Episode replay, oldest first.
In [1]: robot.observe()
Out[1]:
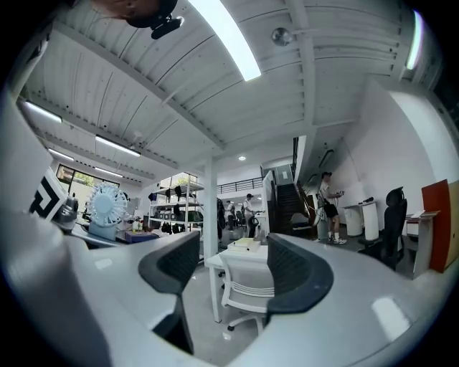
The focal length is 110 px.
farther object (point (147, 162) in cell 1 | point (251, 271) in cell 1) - point (147, 162) in cell 1
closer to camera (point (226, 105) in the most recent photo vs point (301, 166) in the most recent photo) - point (226, 105) in the most recent photo
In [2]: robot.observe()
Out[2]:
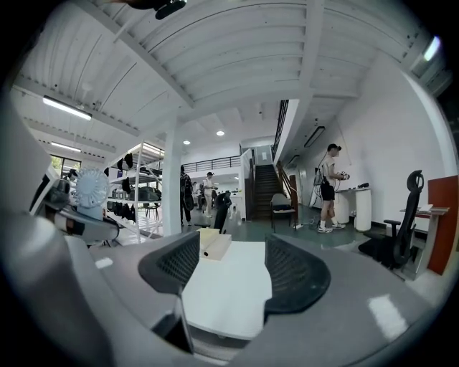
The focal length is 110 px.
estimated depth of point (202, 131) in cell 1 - 1.98 metres
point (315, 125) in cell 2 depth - 2.40 metres
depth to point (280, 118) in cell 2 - 3.48 metres
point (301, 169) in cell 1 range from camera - 3.77 metres
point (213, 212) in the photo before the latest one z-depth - 2.37 metres
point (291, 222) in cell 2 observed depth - 2.34 metres
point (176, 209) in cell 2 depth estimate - 1.70 metres
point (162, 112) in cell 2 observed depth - 1.88 metres
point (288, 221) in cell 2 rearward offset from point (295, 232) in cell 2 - 0.86 metres
